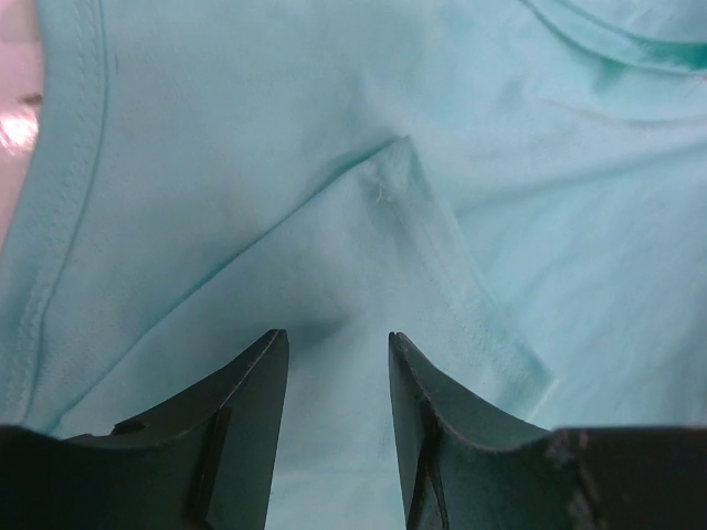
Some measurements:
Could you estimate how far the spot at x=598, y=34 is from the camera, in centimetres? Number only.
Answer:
18.4
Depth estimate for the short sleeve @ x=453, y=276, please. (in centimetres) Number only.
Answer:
18.6
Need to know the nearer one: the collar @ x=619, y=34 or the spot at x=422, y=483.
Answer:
spot at x=422, y=483
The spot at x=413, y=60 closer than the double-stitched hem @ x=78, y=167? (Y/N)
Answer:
N
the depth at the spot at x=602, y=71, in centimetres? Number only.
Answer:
19.1
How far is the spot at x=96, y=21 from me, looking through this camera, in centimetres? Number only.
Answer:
11.1
